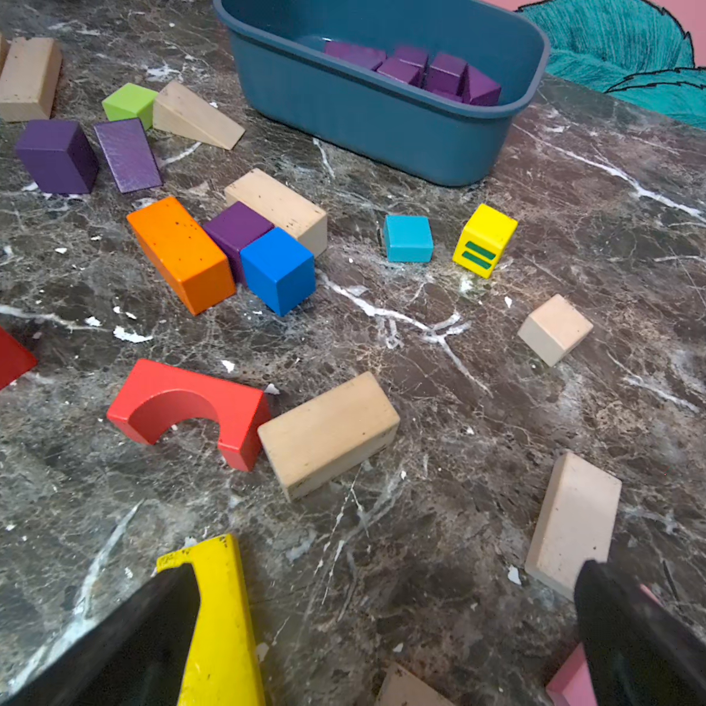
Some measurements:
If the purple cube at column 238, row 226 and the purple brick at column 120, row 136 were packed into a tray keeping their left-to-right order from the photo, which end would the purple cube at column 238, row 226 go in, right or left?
right
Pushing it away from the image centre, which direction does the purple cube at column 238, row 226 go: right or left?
left
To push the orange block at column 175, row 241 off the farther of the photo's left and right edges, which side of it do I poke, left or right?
left
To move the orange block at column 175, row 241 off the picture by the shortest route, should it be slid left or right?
left
